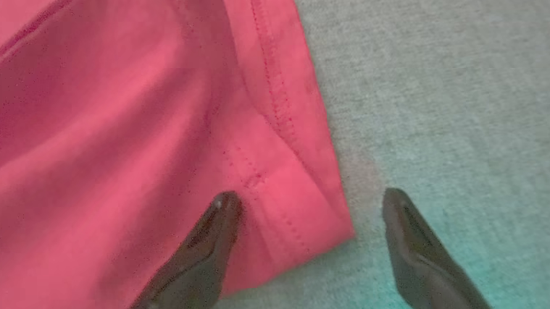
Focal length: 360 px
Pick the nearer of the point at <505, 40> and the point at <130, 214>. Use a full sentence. Looking at the point at <505, 40> and the point at <130, 214>, the camera sits closer to the point at <130, 214>.
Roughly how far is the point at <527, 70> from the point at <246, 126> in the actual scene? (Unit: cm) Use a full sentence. Going straight from the point at <527, 70> to the point at <246, 126> covers 10.4 centimeters.
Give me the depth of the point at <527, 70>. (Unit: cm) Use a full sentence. From the lens, the point at <527, 70> is about 12.3 centimeters away.
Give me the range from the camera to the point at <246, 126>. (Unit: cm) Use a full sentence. By my estimate, the point at <246, 126> is 11.3 centimeters from the camera.
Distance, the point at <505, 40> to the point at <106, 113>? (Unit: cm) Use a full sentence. The point at <505, 40> and the point at <106, 113> sit about 14.0 centimeters from each other.
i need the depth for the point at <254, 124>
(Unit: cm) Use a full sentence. From the lens, the point at <254, 124> is about 11.3 centimeters away.
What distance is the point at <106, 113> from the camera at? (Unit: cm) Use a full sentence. From the lens, the point at <106, 113> is about 10.5 centimeters away.
